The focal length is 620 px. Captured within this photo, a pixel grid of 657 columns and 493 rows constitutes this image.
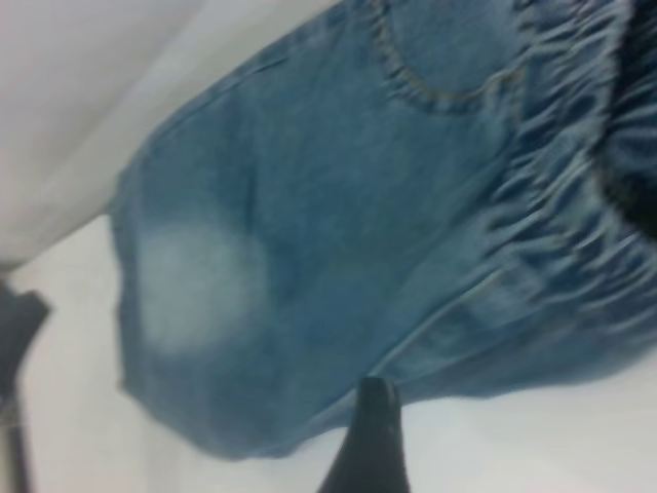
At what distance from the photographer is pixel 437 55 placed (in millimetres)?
297

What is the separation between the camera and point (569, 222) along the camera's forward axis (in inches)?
7.59

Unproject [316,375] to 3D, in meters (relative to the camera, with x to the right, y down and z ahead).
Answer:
(-0.004, 0.071, 0.361)

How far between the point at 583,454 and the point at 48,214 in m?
0.767

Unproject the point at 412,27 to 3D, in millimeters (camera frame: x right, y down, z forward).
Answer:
(43, -111, 309)

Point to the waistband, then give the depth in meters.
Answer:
(576, 154), 0.189 meters

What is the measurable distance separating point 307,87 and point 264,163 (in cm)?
5.8

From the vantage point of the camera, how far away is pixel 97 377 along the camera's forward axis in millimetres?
717

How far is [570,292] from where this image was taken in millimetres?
207

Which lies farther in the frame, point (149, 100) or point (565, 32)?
point (149, 100)

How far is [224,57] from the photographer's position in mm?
496

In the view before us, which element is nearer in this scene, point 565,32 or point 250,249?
point 565,32

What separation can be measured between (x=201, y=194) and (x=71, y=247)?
0.387 metres

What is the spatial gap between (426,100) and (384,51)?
39 mm

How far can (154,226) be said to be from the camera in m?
0.505

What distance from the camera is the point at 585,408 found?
0.262m

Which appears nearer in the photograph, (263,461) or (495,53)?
(495,53)

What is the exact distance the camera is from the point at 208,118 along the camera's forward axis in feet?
1.449
